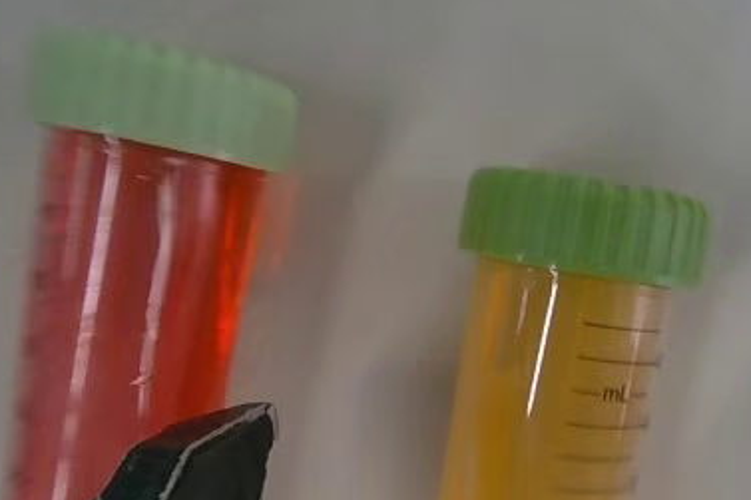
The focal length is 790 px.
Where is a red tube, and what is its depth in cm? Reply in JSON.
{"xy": [130, 323], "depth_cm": 11.1}
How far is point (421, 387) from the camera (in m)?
0.13
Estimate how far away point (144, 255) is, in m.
0.11
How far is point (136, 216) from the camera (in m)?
0.11
